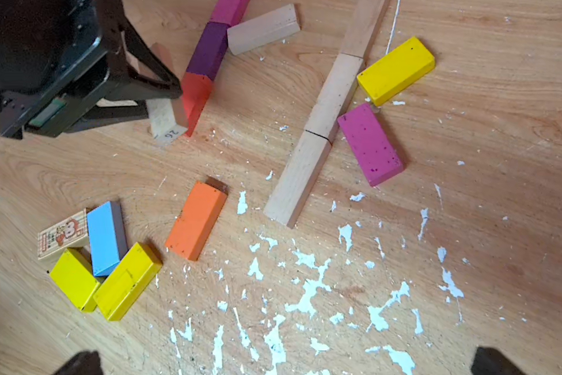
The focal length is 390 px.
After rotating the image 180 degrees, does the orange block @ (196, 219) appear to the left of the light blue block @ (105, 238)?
yes
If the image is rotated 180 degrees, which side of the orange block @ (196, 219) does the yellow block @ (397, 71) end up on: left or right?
left
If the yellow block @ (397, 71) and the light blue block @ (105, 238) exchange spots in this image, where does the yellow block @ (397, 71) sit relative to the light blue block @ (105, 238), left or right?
left
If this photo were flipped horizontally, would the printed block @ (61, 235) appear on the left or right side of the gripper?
right
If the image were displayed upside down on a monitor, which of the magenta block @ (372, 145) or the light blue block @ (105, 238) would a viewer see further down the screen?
the magenta block
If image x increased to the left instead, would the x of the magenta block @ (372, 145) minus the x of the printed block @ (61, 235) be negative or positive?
negative
